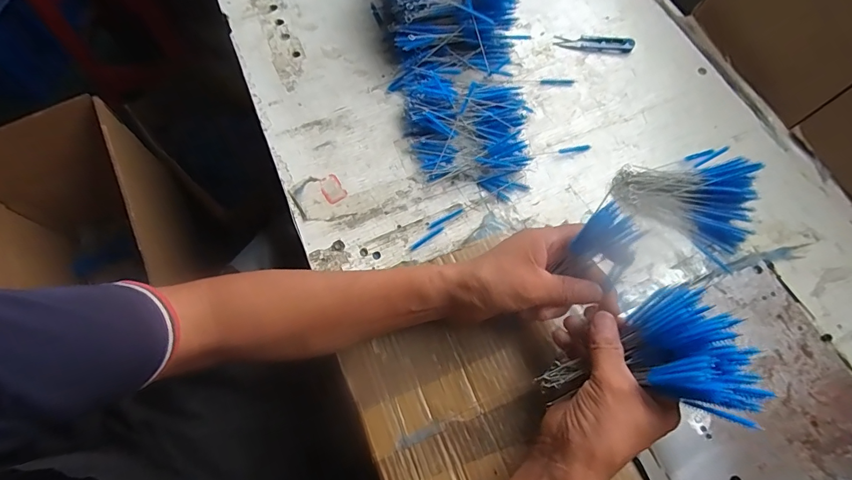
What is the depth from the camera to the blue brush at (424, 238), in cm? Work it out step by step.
Opposite edges: (408, 250), (443, 225)
Actual size parallel to the image plane ≈ 4.7 cm
Size in pixels = √((443 - 408)² + (250 - 225)²) = 43 px
Focal length ≈ 410 px
Depth = focal length · actual size / size in pixels = 410 · 4.7 / 43 = 44.8 cm
